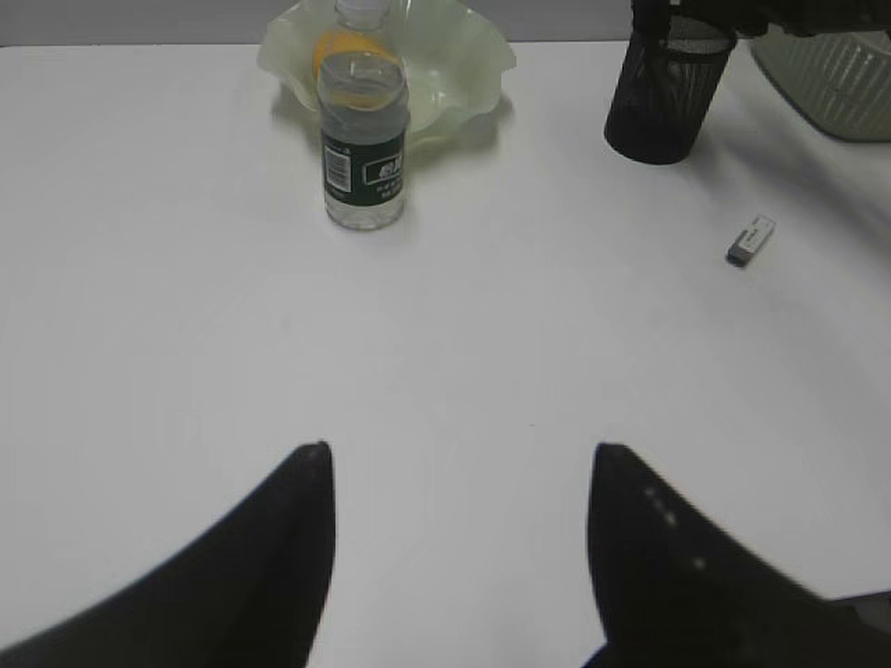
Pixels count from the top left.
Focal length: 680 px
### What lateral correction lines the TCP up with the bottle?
Left: 5.6 centimeters.

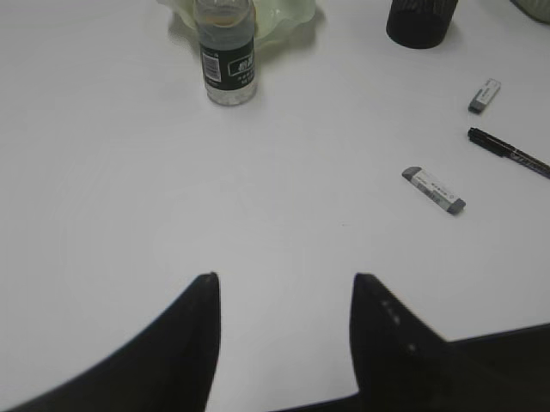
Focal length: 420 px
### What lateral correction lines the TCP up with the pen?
Right: 21.2 centimeters.

